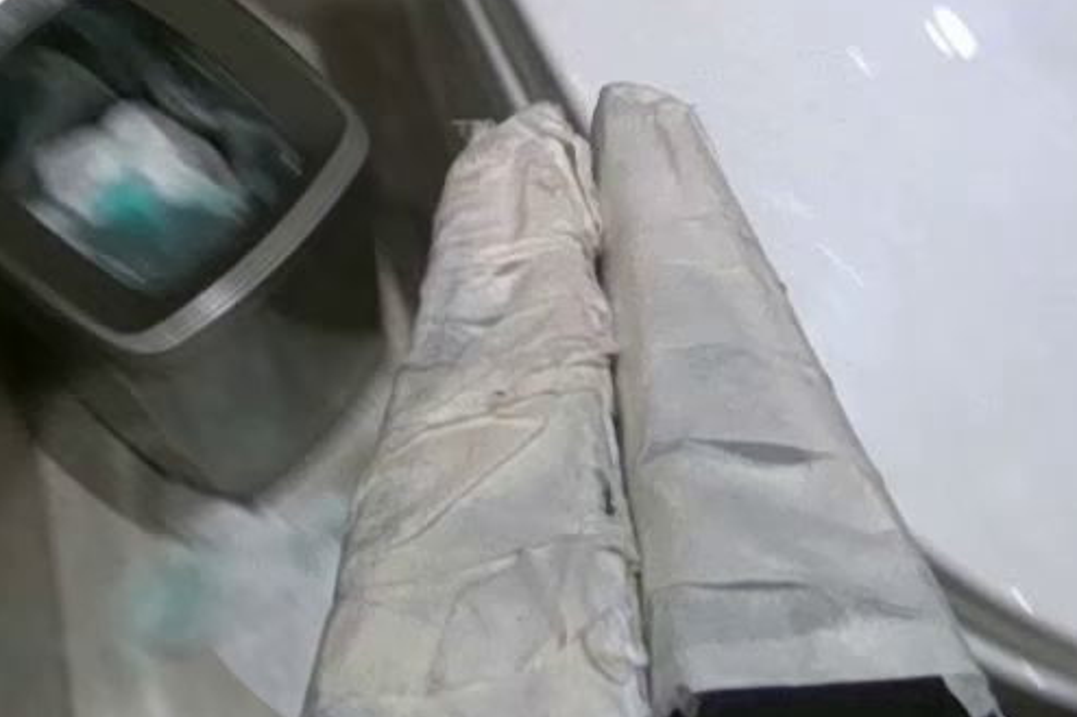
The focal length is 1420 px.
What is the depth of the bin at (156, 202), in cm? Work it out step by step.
Real size: about 18.1 cm
Edge pixels: (21, 315), (317, 70)
Size in the image = sqrt((317 - 21)^2 + (315 - 70)^2) = 384 px
Depth = focal length * real size / size in the image = 1420 * 18.1 / 384 = 66.9 cm
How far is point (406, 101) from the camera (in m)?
1.016
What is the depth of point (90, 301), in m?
0.642
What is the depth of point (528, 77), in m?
0.550
